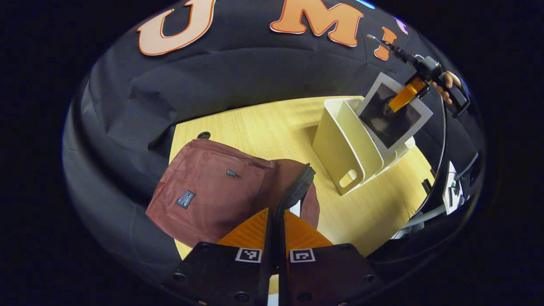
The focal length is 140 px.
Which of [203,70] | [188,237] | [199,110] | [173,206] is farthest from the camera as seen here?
[199,110]

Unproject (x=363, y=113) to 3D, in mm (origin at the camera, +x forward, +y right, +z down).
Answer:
(344, 278, -139)

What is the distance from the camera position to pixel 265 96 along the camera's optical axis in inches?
22.41

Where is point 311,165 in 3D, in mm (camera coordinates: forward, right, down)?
(434, 125, 44)

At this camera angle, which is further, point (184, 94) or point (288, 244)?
point (184, 94)

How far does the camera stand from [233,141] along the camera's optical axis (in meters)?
0.491

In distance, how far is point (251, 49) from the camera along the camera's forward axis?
32.5 centimetres

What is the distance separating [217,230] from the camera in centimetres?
22.8

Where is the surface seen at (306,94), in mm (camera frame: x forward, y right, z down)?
(624, 171, -332)

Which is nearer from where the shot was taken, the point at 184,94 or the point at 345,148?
the point at 345,148

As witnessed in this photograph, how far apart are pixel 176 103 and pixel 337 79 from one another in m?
0.737

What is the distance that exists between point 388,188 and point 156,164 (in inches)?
36.27

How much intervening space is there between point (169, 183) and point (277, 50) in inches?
21.68

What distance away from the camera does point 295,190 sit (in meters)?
0.164

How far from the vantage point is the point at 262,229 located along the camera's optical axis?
98 millimetres

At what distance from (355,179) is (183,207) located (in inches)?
16.00

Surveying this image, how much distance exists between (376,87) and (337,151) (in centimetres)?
24.5

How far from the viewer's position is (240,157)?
1.151ft

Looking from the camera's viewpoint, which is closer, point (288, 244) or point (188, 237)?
point (288, 244)

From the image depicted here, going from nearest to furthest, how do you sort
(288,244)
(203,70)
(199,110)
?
(288,244) < (203,70) < (199,110)

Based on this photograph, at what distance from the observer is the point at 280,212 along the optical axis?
0.133m

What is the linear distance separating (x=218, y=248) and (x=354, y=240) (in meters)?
0.404

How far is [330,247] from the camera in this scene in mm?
62
